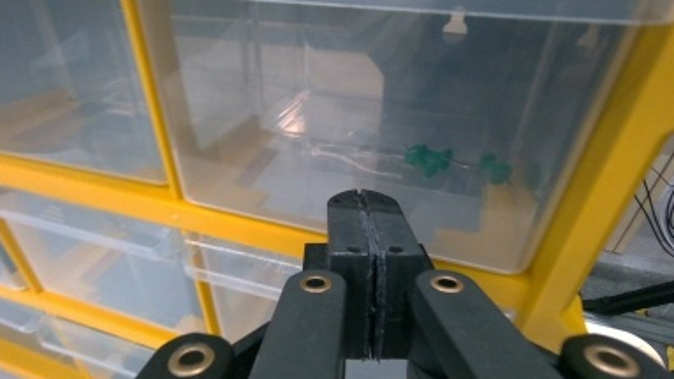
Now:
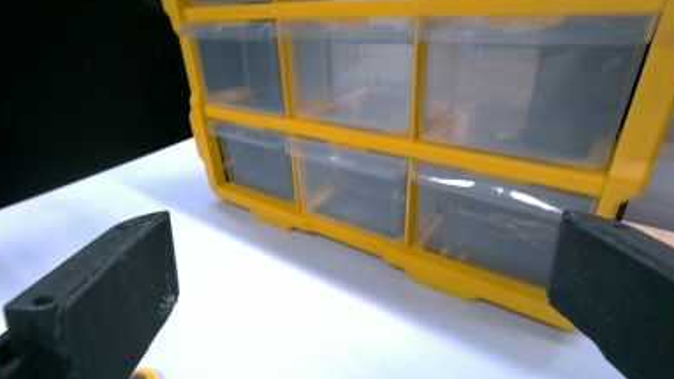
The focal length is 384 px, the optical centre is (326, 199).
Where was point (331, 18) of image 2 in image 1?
[52, 198]
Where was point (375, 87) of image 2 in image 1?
[152, 284]
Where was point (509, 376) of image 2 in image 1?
out of view
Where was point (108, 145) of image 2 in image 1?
out of view
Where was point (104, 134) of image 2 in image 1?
out of view
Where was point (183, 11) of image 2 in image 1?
out of view
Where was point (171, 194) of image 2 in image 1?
out of view
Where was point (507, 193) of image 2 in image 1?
out of view
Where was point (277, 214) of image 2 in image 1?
out of view
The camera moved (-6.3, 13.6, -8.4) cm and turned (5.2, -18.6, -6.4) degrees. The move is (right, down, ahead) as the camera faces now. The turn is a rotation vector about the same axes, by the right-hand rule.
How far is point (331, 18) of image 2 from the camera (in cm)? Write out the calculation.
In image 1: (52, 198)
Lens distortion: small
Corrected for the turn = (52, 198) rotated by (-5.2, 18.6, 6.4) degrees = (209, 211)
Parallax in y = 211 - 18 = 193 px
Pixels from centre = 211 - 199 = 12 px
Depth = (focal length · move down - pixels from centre · move ahead) / parallax = (384 · 13.6 - 12 · (-8.4)) / 193 = (5222.4 - (-100.8)) / 193 = 5323.2 / 193 = 27.6 cm
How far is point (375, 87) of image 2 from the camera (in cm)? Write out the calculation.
In image 1: (152, 284)
Lens distortion: small
Corrected for the turn = (152, 284) rotated by (-5.2, 18.6, 6.4) degrees = (275, 300)
Parallax in y = 300 - 87 = 213 px
Pixels from centre = 300 - 199 = 101 px
Depth = (focal length · move down - pixels from centre · move ahead) / parallax = (384 · 13.6 - 101 · (-8.4)) / 213 = (5222.4 - (-848.4)) / 213 = 6070.8 / 213 = 28.5 cm
